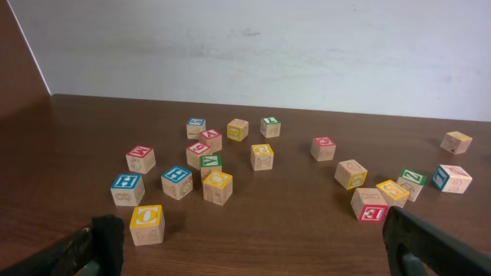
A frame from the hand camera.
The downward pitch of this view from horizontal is 30°.
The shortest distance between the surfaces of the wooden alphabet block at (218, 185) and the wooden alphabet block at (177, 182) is 1 inch.
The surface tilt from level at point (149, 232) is 89°.
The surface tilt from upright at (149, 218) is 89°.
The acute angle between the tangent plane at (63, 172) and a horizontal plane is 0°.
